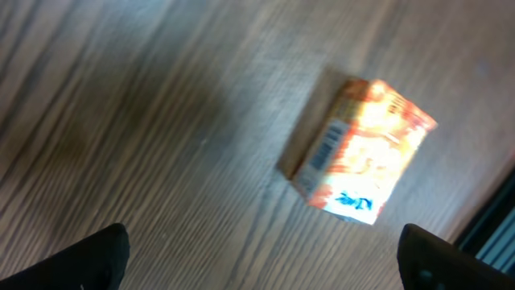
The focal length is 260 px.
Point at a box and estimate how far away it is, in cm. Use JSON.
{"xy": [376, 126], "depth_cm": 13.3}
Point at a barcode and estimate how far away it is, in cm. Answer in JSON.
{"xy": [330, 144], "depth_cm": 14.1}
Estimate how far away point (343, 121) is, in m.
0.14
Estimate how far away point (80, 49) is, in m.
0.11
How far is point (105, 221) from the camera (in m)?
0.14
